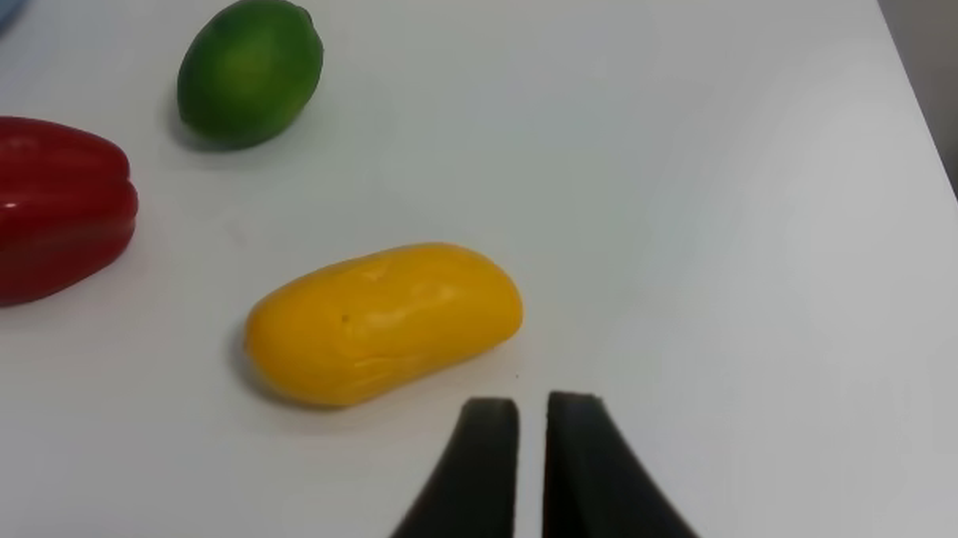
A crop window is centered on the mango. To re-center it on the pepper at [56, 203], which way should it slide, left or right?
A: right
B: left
B: left
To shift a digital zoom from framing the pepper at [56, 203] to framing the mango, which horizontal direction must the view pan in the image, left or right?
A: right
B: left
A: right
